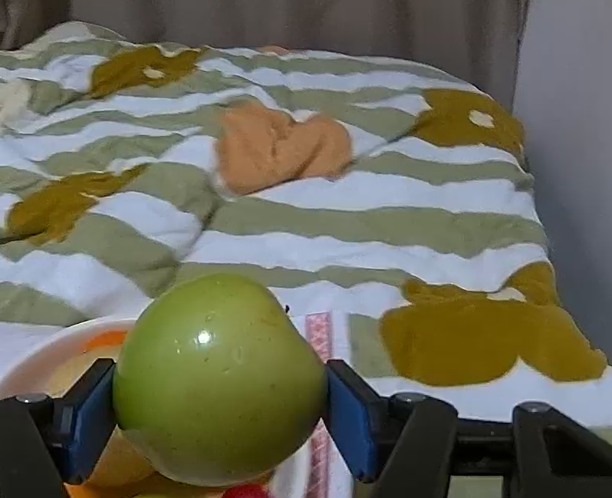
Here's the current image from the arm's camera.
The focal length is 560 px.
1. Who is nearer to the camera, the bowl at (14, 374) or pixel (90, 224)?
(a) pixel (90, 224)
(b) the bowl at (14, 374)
b
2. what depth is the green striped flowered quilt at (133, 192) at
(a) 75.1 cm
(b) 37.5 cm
a
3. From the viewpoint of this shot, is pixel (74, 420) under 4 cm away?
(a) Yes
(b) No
b
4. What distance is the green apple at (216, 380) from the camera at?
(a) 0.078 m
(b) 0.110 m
b
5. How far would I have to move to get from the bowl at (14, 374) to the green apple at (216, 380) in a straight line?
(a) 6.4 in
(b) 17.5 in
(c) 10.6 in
c
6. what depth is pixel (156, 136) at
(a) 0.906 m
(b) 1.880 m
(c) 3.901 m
a
